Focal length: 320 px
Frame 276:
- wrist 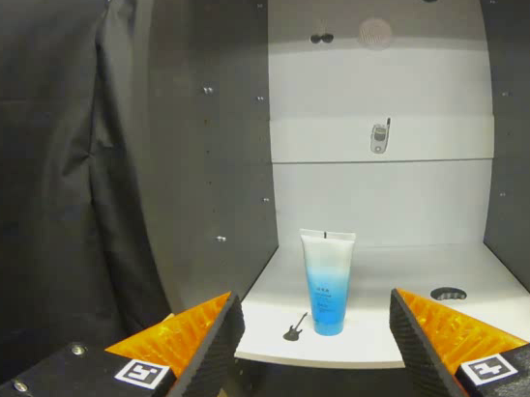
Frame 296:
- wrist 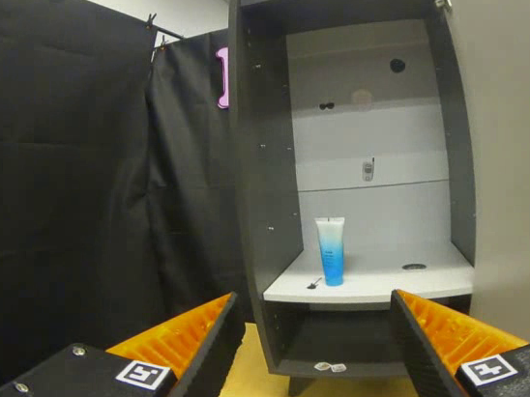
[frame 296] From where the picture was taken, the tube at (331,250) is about 0.47 metres away.
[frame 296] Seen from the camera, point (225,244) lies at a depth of 1.10 metres.
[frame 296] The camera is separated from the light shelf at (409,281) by 0.45 metres.
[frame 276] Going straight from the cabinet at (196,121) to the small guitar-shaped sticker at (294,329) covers 0.25 metres.
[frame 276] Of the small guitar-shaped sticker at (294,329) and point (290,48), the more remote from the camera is point (290,48).
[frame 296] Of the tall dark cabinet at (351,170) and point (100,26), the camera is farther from point (100,26).
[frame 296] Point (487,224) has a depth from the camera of 0.32 metres.
